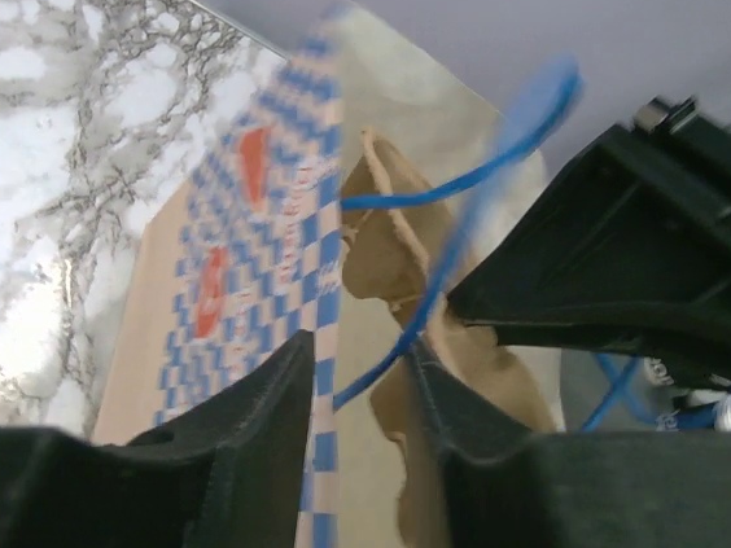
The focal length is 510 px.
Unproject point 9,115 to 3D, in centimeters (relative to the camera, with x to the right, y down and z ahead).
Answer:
(-28.6, -12.7, 41.2)

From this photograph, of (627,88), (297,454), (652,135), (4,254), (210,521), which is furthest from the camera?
(627,88)

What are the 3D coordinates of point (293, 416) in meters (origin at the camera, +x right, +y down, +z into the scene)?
(-0.016, 0.032, 0.115)

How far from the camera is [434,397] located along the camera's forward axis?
92 millimetres

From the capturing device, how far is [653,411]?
30.52 inches

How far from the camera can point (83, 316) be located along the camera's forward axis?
0.394 m

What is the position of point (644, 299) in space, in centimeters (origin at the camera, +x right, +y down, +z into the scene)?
(8.7, 0.8, 15.5)

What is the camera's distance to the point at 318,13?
1.968 feet

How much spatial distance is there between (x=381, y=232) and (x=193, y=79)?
0.403m

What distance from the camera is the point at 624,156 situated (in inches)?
6.30

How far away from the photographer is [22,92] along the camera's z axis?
423 mm

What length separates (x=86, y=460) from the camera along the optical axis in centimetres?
4.0

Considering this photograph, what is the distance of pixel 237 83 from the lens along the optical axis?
54.9cm

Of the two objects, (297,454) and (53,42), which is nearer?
(297,454)

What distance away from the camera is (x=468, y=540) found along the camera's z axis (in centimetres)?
5.9

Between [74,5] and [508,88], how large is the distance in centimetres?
49.3

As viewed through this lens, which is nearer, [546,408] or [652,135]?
[652,135]

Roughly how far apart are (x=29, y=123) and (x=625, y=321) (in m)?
0.463

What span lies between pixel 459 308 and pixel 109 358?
0.311 meters

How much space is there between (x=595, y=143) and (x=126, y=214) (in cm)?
39.1

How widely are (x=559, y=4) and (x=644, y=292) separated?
1.669ft

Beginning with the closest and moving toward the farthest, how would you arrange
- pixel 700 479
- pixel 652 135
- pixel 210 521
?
pixel 700 479
pixel 210 521
pixel 652 135

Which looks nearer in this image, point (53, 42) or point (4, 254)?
point (4, 254)
